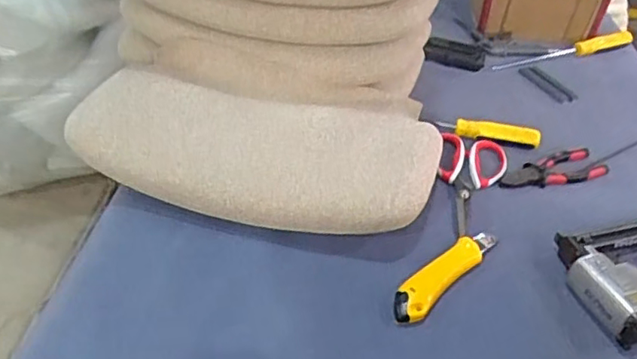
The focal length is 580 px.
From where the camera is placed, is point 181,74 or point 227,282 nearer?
point 227,282

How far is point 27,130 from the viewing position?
4.851 ft

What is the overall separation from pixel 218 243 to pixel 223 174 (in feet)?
0.249

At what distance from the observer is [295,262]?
2.036ft

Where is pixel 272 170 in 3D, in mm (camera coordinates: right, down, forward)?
(-52, -10, 650)

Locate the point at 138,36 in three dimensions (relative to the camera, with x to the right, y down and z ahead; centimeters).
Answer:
(-26.2, -20.7, 84.7)

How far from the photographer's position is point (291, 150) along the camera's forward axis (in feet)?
2.180

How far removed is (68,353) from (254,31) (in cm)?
44.2

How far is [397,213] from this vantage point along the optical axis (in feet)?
2.017

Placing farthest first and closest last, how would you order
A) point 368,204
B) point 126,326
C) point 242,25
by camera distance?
point 242,25, point 368,204, point 126,326

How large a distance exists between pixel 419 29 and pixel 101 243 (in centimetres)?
47.5

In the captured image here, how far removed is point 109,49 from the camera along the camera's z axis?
1.345 metres

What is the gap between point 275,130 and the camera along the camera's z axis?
68.5cm

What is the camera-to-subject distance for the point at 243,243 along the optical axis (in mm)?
635

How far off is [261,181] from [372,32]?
24.0cm

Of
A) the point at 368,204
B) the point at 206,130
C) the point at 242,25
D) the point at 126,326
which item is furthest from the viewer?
the point at 242,25

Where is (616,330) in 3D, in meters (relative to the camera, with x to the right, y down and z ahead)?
(0.289, 0.146, 0.566)

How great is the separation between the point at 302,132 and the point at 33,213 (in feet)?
4.568

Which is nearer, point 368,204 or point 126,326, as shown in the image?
point 126,326

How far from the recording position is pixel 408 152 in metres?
0.667

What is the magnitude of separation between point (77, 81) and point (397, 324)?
44.20 inches

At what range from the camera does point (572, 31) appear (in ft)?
3.303

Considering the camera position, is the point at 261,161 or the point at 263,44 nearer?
the point at 261,161
